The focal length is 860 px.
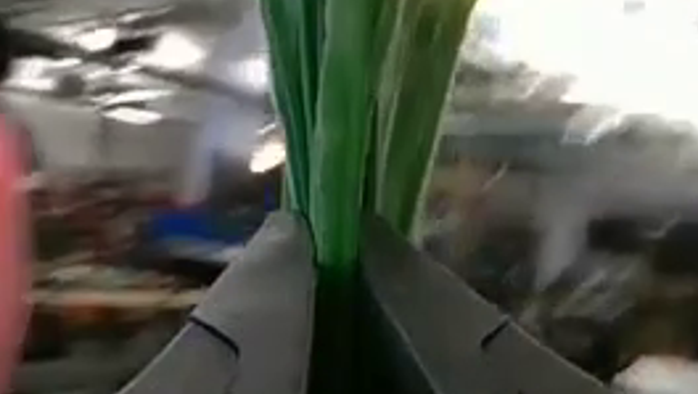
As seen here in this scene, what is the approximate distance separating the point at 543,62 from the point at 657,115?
64.9cm

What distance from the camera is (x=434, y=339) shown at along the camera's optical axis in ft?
0.24

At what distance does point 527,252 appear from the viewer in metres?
4.92

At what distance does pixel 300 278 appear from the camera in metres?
0.09

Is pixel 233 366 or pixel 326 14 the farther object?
pixel 326 14

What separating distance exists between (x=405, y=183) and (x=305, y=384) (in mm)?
48

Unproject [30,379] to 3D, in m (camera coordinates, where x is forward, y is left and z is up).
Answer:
(3.210, 1.213, -0.693)

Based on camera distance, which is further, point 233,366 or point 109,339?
point 109,339

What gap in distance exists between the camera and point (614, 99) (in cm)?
472.9

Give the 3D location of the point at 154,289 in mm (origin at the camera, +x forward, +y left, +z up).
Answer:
(3568, 819, -384)

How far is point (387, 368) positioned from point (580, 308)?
4.90 m

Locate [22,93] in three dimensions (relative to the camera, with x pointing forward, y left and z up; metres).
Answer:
(4.648, 1.852, 0.578)

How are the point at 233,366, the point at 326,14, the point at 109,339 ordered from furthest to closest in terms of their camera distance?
the point at 109,339 > the point at 326,14 > the point at 233,366

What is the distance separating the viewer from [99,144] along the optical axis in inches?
183.29

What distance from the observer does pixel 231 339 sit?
0.235ft

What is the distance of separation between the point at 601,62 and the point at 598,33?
159mm

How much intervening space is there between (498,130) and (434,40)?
494.6 cm

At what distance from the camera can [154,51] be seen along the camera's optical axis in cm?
468.2

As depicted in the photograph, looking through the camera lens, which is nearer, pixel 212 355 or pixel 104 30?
pixel 212 355

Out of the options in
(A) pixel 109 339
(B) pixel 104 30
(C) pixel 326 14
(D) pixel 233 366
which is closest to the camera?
(D) pixel 233 366

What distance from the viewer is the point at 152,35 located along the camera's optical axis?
468.6cm

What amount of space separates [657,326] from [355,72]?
483.6 cm

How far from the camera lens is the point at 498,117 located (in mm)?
4975
